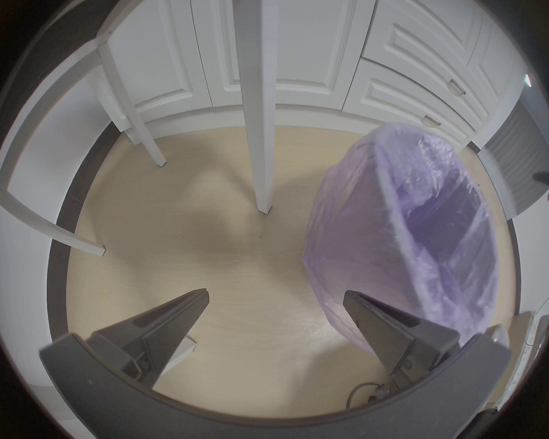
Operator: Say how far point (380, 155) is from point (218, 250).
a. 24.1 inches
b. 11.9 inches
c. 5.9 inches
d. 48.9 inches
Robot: b
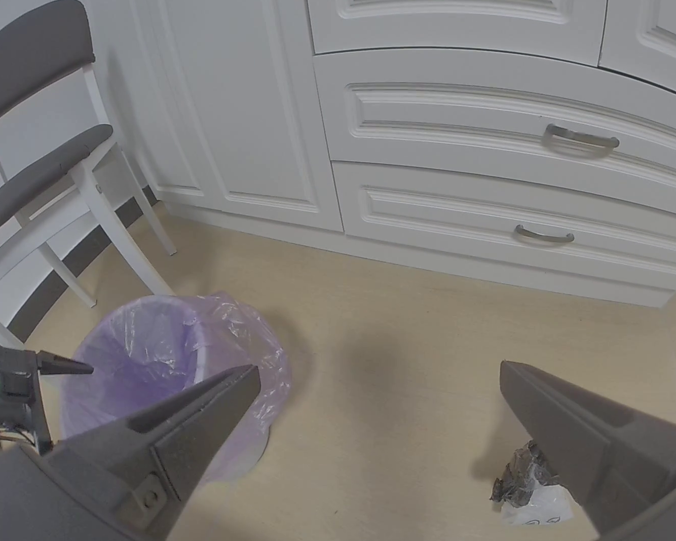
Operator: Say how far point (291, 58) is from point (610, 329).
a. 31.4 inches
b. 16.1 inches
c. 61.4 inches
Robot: a
